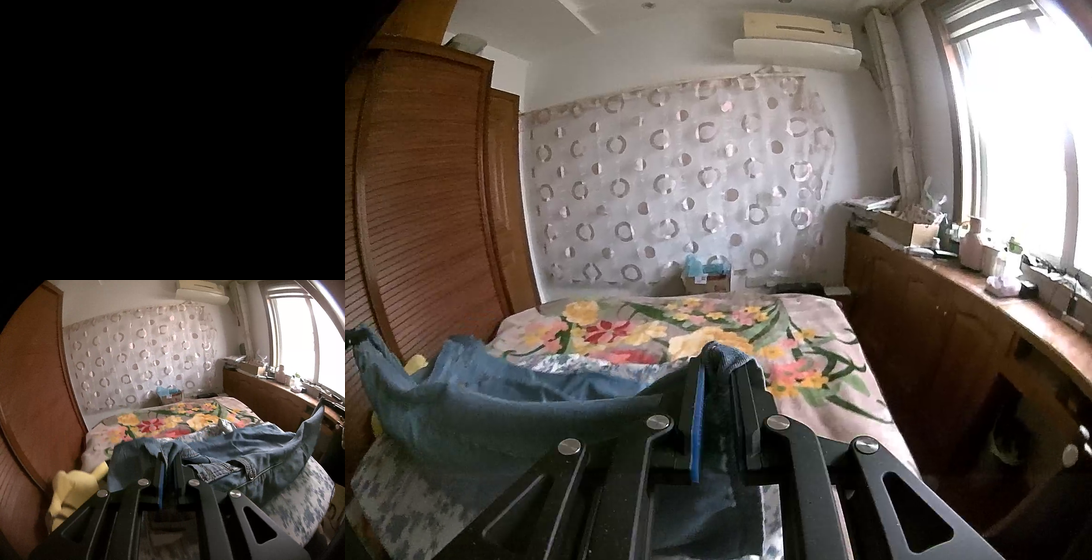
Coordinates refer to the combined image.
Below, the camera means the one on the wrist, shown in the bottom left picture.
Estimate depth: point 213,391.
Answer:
82.9 in.
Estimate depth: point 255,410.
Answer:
60.4 in.
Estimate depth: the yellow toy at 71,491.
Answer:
13.6 in.
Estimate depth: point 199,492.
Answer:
2.7 in.
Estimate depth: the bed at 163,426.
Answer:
39.6 in.
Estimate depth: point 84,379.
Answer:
62.3 in.
